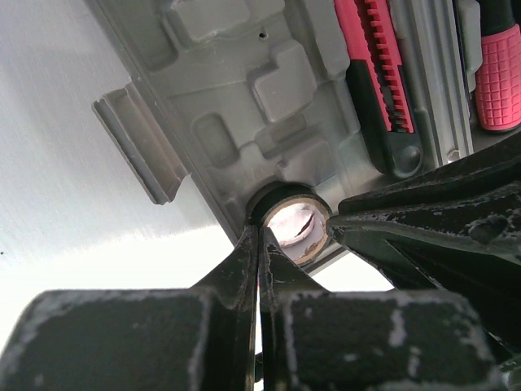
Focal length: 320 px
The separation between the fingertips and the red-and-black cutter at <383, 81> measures 9.4 centimeters.
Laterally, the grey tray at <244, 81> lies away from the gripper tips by 0.5 centimeters to the left.
